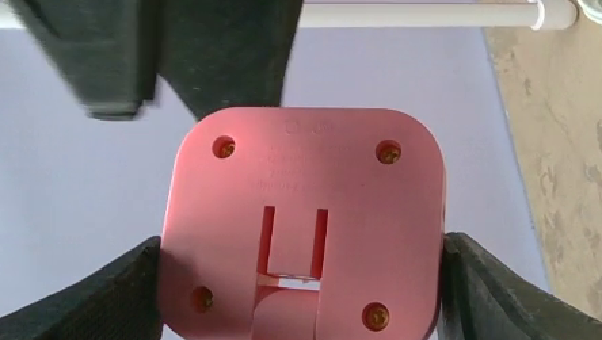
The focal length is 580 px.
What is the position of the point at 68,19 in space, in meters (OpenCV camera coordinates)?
(-0.041, -0.027, 0.105)

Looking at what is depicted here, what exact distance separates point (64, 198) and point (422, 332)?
703 mm

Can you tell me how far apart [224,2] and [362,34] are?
2.380 feet

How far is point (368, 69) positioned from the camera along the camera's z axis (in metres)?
0.85

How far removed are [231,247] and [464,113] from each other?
76.3 cm

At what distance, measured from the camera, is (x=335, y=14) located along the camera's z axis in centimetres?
57.0

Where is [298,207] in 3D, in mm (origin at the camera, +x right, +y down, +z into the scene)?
(0, 8, 132)

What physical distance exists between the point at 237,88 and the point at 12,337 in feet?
0.31

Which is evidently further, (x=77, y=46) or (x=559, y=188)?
(x=559, y=188)

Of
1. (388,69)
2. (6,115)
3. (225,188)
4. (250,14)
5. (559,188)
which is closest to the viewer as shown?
(225,188)

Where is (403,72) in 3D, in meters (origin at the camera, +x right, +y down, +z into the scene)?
(0.153, -0.145, 0.856)

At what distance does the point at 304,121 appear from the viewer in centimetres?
13.6

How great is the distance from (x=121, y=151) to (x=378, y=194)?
0.69 meters

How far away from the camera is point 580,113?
63.1 cm

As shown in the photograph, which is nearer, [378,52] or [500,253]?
[500,253]

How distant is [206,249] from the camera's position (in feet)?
0.44

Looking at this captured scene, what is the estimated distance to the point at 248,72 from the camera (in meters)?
0.17

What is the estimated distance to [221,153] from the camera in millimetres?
143

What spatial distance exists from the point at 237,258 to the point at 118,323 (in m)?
0.03

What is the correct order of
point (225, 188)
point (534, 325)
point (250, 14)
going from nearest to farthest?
point (534, 325) → point (225, 188) → point (250, 14)

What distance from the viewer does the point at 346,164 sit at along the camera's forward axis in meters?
0.13

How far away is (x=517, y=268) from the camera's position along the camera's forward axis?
2.537 ft

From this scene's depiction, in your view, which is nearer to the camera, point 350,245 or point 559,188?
point 350,245
